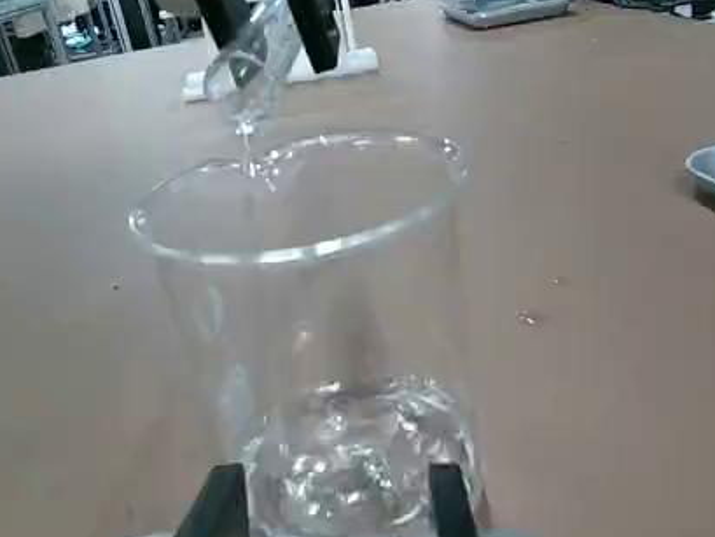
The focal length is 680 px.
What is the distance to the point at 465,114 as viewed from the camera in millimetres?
540

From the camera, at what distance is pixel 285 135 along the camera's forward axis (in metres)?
0.57

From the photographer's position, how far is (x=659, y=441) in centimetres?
19.9

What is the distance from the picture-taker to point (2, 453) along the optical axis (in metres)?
0.25

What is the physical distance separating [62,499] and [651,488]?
180mm

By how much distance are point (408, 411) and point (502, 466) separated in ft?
0.13

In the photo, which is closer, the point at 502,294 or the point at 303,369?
the point at 303,369

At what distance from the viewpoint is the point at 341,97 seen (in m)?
0.67

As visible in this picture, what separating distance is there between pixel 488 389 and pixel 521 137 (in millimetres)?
279

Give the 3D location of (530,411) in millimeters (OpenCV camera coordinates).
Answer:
(57, 47, 220)

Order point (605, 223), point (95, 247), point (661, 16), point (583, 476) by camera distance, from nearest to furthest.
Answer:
point (583, 476) → point (605, 223) → point (95, 247) → point (661, 16)

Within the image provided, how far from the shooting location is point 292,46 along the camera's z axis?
0.869 ft

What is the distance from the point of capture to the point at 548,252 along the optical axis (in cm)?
31.3

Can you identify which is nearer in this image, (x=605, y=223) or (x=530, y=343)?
(x=530, y=343)

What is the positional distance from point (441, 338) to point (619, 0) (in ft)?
2.72

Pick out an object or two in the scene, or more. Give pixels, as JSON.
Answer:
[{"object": "small clear glass cylindrical beaker", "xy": [310, 355]}]

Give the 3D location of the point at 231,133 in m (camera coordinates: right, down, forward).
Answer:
(-0.112, -0.121, 0.608)

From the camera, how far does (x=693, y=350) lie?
23.3 centimetres
